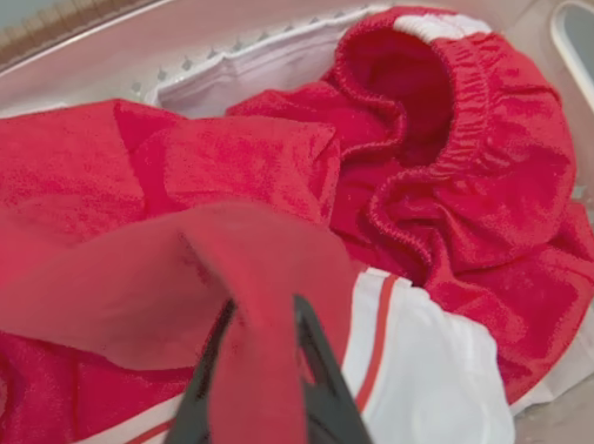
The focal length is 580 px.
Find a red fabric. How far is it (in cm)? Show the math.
Position in the image: (458, 214)
Edges: (340, 41), (582, 319)
Apparent size = √((582 - 340)² + (319 - 41)²) = 369 px
Real size ≈ 15.7 cm
Distance from the camera = focal length · real size / apparent size = 580 · 15.7 / 369 = 24.7 cm
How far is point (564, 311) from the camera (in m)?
0.23
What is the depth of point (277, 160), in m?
0.24
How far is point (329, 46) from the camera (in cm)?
27.3
